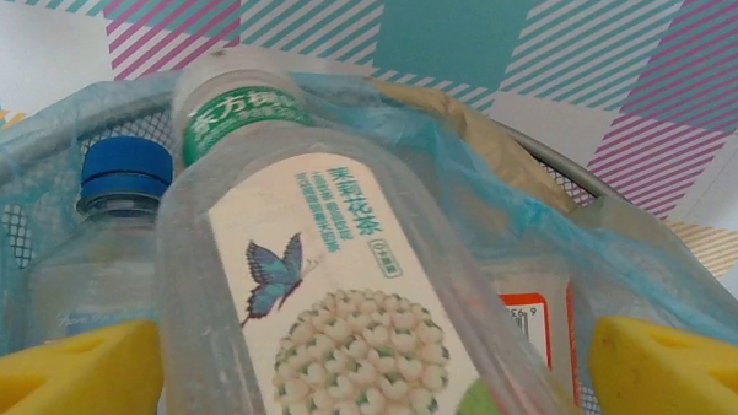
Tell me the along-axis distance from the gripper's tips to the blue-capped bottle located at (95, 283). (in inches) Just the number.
1.7
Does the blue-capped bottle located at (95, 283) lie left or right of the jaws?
left
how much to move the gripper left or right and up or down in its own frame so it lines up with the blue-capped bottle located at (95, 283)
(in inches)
3.3 to the left and 0.9 down
